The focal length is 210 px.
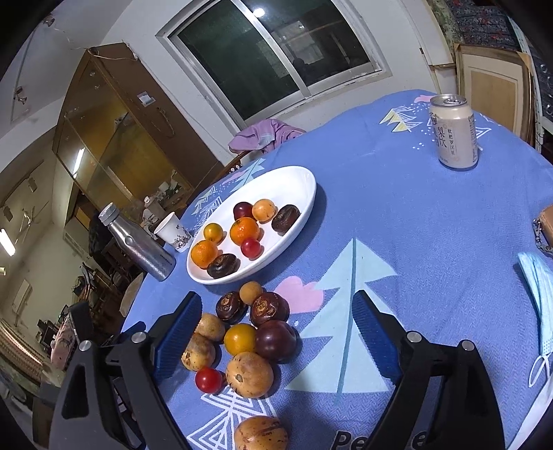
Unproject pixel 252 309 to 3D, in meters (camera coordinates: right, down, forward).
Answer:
(-0.027, 0.078, 0.216)

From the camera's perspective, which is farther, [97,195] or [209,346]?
[97,195]

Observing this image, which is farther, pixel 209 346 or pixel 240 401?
pixel 209 346

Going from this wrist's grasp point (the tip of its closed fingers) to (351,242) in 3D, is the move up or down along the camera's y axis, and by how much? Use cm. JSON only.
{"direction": "up", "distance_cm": 2.9}

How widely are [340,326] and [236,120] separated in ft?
5.305

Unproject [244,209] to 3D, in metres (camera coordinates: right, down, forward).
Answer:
(-0.056, -0.044, 0.352)

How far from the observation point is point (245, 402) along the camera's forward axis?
159mm

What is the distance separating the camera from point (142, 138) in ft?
3.405

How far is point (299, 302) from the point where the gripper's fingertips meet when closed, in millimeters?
95

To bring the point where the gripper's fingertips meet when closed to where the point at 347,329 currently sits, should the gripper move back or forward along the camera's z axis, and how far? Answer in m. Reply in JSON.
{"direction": "forward", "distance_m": 0.037}

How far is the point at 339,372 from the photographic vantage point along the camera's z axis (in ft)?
0.465

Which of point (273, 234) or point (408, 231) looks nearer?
point (408, 231)

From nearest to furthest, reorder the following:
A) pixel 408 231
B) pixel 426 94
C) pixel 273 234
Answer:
pixel 408 231 < pixel 273 234 < pixel 426 94

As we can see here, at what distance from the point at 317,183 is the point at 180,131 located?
51.54 inches

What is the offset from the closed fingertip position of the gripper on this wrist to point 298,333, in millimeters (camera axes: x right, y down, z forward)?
(18, 58, 62)

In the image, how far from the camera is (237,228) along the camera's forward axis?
12.03 inches

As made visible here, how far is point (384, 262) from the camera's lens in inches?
7.46

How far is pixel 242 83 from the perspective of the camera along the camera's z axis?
1.241 metres

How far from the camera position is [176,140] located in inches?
46.48

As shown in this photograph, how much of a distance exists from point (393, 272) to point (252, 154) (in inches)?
51.31

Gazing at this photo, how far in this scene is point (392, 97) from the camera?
0.434m

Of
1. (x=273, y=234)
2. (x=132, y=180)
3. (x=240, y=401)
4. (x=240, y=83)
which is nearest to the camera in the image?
(x=240, y=401)

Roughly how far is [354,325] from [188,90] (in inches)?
64.29

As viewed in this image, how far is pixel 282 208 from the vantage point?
0.973 ft

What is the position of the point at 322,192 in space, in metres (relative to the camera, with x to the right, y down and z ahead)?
(0.070, -0.068, 0.328)

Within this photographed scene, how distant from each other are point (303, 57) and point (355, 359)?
154.7 cm

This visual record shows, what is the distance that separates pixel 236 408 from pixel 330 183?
1.099 ft
